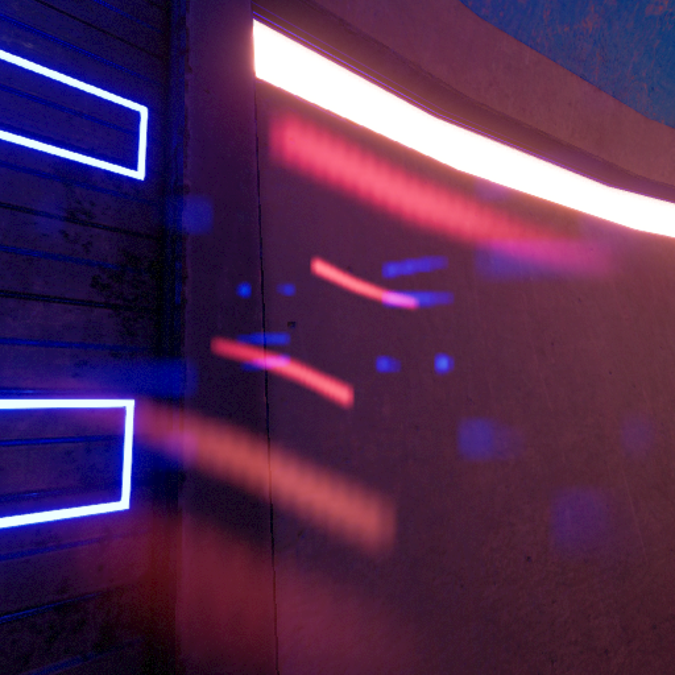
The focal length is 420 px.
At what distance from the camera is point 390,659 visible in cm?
278

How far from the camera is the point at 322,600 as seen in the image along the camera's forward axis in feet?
8.53

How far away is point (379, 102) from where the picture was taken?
4579 millimetres

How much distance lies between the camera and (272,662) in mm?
1613

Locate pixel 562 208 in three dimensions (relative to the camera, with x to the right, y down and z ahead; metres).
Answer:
(2.98, -1.72, 5.60)

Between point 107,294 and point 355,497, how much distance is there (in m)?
2.03

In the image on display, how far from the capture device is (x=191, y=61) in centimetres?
203

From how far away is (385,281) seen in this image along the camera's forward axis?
11.9 ft

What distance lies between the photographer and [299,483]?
8.84ft

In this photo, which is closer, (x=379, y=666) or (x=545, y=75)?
(x=379, y=666)

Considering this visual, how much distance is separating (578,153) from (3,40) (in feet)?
21.3

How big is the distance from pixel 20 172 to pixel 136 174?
45 cm

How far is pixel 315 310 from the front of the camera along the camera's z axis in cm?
310

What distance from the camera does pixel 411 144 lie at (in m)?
4.90

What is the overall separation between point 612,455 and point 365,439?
3.43 meters

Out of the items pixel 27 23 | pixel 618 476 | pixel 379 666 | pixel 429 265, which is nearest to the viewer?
pixel 27 23

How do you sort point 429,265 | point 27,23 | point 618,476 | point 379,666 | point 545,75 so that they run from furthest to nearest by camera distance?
point 545,75 > point 618,476 > point 429,265 > point 379,666 > point 27,23

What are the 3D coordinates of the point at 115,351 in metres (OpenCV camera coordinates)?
(-0.92, 0.05, 1.72)

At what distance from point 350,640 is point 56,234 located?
275cm

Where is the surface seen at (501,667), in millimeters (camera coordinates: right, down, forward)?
(1238, 2493, 3321)

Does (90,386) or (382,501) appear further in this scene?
(382,501)

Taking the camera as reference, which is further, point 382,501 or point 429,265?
point 429,265

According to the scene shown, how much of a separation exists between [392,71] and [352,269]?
95.2 inches
